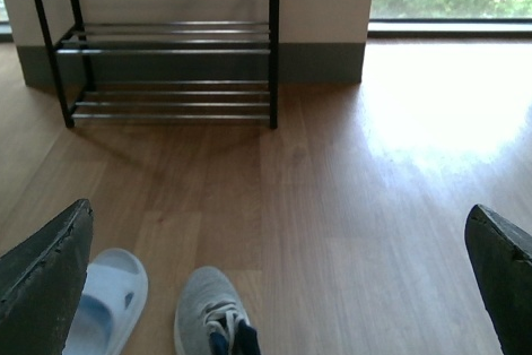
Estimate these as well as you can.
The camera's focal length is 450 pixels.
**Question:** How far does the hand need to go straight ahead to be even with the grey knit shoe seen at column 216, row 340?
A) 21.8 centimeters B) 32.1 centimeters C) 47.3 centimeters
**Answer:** A)

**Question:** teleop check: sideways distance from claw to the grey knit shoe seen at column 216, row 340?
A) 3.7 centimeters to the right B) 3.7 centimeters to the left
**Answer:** B)

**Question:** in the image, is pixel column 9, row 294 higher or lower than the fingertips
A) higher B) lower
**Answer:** B)

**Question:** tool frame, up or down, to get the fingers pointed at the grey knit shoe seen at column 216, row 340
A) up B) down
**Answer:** B)

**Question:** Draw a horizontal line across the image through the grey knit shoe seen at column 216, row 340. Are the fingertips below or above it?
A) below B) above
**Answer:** B)

